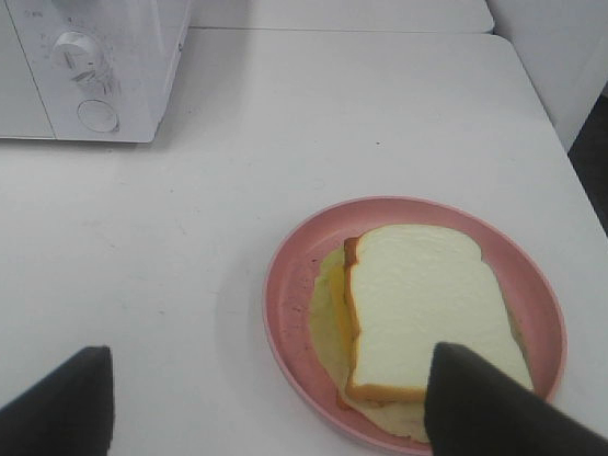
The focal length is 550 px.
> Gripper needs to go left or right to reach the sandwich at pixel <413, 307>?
That's right.
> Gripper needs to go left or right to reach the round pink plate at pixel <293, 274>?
That's right.
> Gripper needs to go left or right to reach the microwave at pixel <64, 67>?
That's left.
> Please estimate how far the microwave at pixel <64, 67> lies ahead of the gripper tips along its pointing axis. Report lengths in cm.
Looks like 36.6cm.
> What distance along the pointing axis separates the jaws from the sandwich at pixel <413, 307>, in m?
0.218m.
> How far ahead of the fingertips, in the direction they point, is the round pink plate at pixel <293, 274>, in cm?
Approximately 28.9cm.
